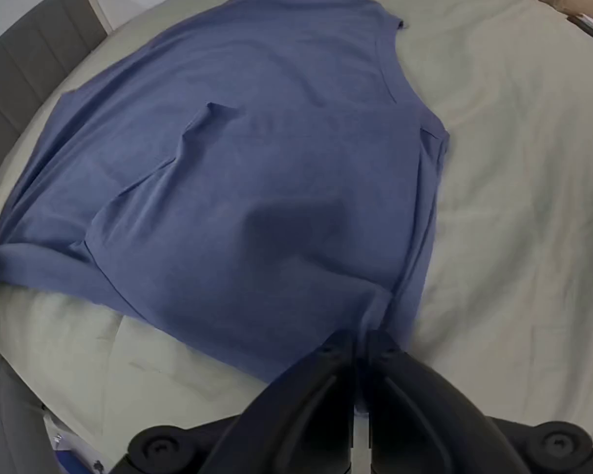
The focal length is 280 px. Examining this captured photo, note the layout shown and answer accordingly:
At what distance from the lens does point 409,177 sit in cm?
14.4

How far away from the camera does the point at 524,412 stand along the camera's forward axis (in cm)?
8.0

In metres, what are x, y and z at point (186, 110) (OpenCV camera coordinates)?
(-0.107, -0.113, 0.231)

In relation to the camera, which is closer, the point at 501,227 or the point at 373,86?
the point at 501,227

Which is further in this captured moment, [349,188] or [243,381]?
[349,188]

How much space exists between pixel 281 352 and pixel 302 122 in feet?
0.480

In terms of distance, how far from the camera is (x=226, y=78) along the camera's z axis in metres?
0.241

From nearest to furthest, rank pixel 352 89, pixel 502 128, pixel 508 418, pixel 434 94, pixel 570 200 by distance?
1. pixel 508 418
2. pixel 570 200
3. pixel 502 128
4. pixel 434 94
5. pixel 352 89

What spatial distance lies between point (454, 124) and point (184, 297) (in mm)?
199

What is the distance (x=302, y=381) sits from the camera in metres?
0.076

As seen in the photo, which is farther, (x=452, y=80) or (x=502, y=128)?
(x=452, y=80)

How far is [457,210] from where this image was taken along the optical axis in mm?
130

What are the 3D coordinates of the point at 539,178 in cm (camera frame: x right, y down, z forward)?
(14.6, -3.5, 12.1)

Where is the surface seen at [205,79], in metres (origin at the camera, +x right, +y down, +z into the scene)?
(-0.101, -0.158, 0.251)

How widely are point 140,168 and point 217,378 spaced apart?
0.176m

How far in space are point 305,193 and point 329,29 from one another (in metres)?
0.223

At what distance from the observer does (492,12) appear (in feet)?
0.711

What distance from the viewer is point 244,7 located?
1.019 ft

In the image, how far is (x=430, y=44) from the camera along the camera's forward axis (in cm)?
20.0

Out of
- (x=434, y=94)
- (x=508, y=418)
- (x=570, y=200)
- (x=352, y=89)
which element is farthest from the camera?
(x=352, y=89)

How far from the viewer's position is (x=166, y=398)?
0.130 meters

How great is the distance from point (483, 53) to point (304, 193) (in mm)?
225

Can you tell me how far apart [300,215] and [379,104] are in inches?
4.01
